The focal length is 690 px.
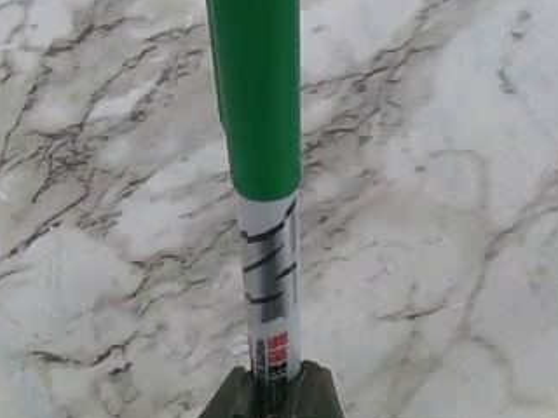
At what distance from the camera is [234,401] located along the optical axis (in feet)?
0.38

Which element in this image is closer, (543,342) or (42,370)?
(42,370)

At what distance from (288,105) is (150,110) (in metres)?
0.12

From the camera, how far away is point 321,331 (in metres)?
0.23

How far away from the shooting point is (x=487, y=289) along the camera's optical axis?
24.9 centimetres

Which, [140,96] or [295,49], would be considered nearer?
[295,49]

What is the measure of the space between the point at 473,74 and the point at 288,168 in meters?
0.16

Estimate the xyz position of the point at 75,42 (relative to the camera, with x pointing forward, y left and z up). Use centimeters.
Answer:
(20.3, 5.7, 4.6)

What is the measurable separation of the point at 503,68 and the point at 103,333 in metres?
0.16

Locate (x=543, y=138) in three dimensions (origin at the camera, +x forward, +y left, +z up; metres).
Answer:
(0.253, -0.098, 0.026)

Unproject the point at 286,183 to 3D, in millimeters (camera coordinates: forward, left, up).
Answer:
(104, -1, 4)

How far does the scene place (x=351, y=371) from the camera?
9.16 inches

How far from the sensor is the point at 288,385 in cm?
12.9

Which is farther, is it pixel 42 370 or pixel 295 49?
pixel 42 370

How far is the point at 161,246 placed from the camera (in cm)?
21.2

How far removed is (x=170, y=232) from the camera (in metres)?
0.21

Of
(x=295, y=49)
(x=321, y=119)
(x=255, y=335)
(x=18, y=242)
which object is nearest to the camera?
(x=295, y=49)

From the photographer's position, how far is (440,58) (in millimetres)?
239

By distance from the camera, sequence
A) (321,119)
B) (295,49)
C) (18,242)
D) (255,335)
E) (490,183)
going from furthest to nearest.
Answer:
(490,183) → (321,119) → (18,242) → (255,335) → (295,49)

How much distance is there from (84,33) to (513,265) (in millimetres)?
166

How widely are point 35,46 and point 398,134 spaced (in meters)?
0.12

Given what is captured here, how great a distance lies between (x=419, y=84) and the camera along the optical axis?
237mm

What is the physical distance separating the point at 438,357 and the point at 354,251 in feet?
0.17
